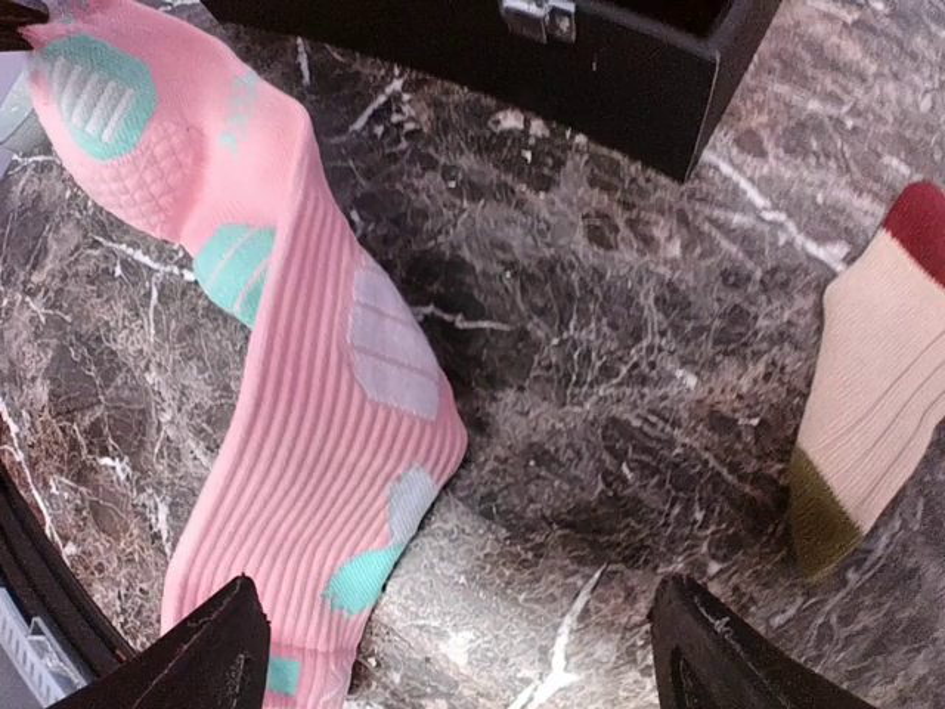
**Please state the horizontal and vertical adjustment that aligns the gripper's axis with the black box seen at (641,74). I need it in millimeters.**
You'd go 60 mm to the right and 110 mm up.

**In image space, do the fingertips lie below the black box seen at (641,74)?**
Yes.

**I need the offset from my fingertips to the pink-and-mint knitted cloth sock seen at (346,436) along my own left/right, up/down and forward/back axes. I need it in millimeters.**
I'd say 35 mm to the left, 1 mm up and 62 mm forward.

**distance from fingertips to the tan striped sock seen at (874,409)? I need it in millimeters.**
roughly 155 mm

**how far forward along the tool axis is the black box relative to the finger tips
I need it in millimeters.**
Close to 108 mm.

